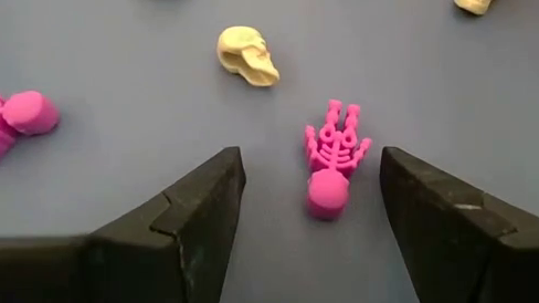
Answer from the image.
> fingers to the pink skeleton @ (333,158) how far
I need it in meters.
0.010 meters
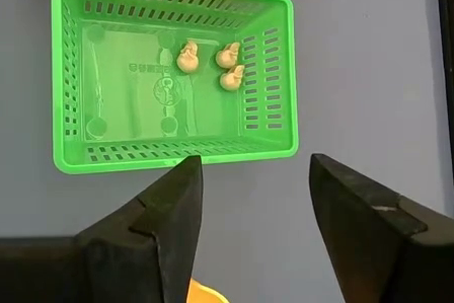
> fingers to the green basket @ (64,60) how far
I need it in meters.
0.127 meters
